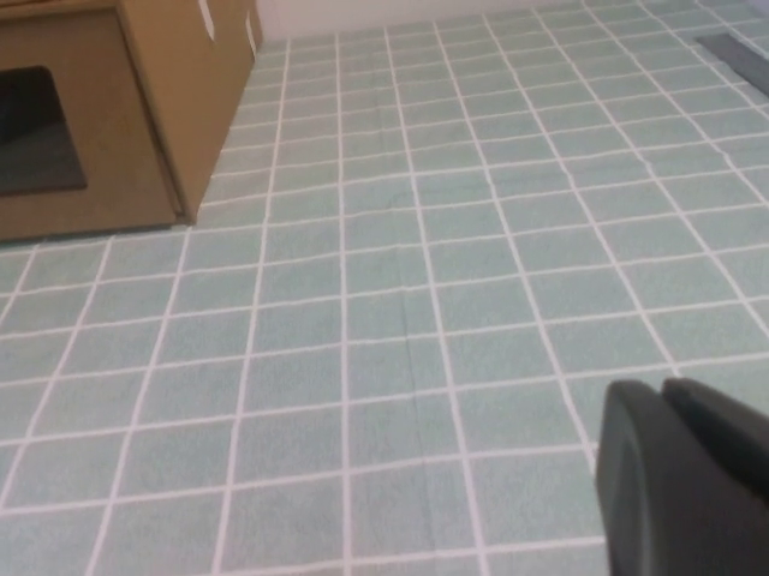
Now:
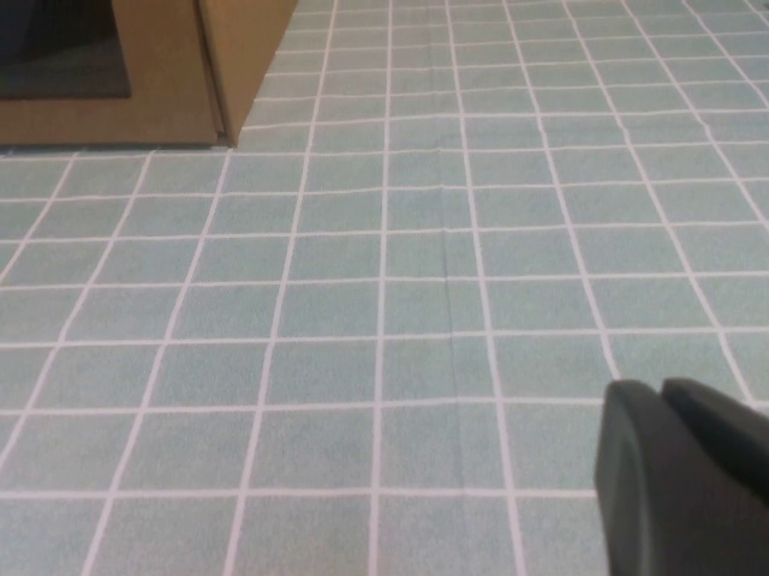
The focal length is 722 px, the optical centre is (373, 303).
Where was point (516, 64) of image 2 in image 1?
[461, 119]
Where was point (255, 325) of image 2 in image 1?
[221, 403]
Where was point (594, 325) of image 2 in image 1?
[552, 371]
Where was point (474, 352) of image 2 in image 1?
[437, 409]
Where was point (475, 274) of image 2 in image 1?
[434, 330]
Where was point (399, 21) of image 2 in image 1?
[347, 86]
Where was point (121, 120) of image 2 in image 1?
[80, 209]
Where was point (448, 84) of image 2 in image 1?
[398, 145]
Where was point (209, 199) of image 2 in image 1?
[171, 279]
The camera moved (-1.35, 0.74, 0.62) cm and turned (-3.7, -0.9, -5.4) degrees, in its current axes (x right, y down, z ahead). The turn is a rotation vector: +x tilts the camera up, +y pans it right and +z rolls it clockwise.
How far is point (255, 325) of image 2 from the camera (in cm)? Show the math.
Match in image 1: (221, 403)
Lens distortion: small
Corrected for the turn = (221, 403) rotated by (3.7, 0.9, 5.4) degrees = (227, 342)
Parallax in x = 227 - 255 = -28 px
Pixels from centre = 227 - 373 = -146 px
Depth = (focal length * move right - pixels from centre * move ahead) / parallax = (722 * (-1.35) - (-146) * 0.62) / (-28) = (-974.7 - (-90.52)) / (-28) = -884.18 / (-28) = 31.6 cm
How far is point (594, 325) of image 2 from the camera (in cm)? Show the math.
Match in image 1: (552, 371)
Lens distortion: small
Corrected for the turn = (552, 371) rotated by (3.7, 0.9, 5.4) degrees = (558, 341)
Parallax in x = 558 - 594 = -36 px
Pixels from centre = 558 - 373 = 185 px
Depth = (focal length * move right - pixels from centre * move ahead) / parallax = (722 * (-1.35) - 185 * 0.62) / (-36) = (-974.7 - 114.7) / (-36) = -1089.4 / (-36) = 30.3 cm
